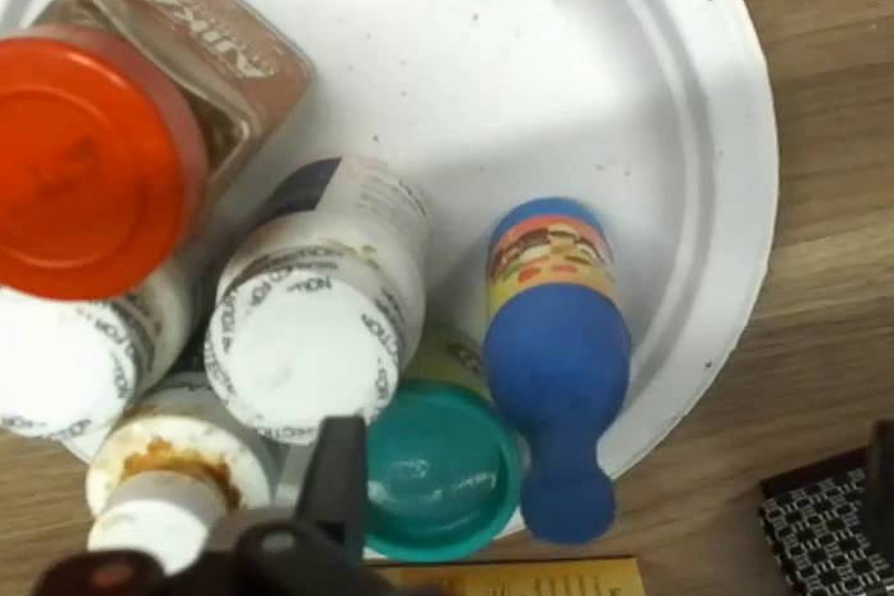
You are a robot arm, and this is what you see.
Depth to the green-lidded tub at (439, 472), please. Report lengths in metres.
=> 0.230
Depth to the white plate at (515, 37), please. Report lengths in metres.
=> 0.238
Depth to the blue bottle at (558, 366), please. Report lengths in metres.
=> 0.186
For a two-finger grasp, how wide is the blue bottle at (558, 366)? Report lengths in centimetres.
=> 3.0
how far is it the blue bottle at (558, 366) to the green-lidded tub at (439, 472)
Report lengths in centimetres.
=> 5.8
